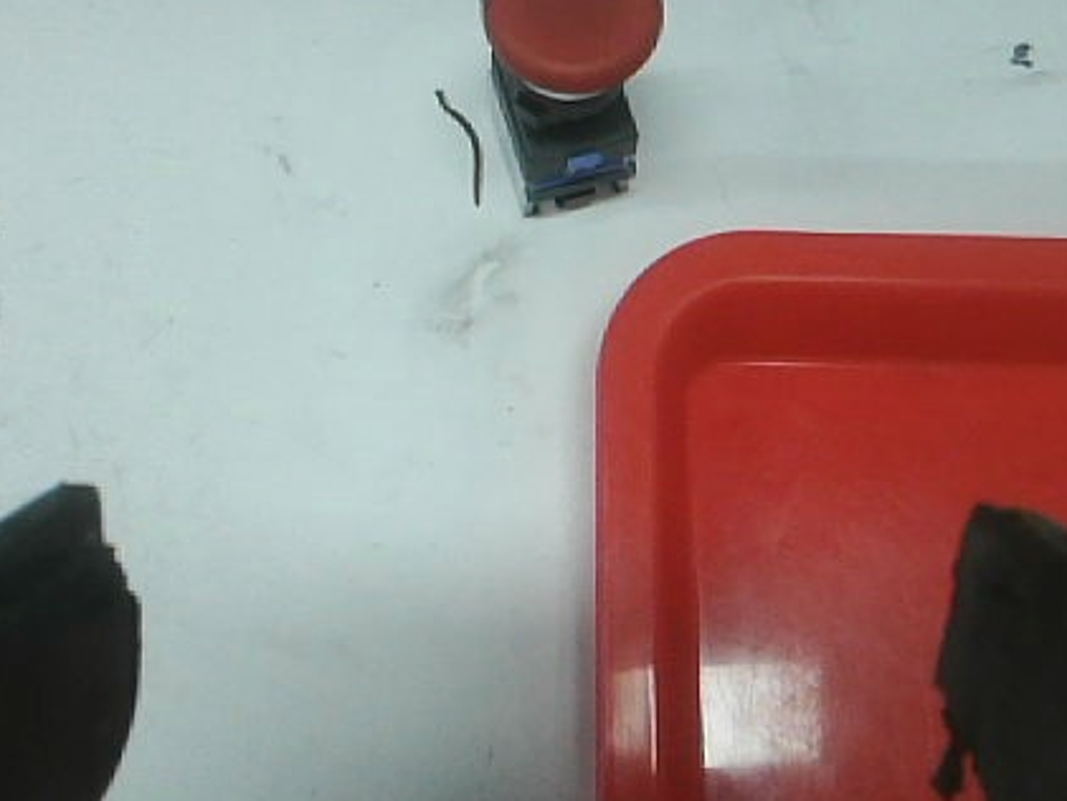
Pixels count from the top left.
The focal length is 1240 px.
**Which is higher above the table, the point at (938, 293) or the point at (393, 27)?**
the point at (938, 293)

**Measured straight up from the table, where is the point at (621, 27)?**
approximately 7.4 centimeters

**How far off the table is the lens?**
approximately 30.2 centimeters

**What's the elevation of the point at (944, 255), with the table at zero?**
approximately 3.2 centimeters

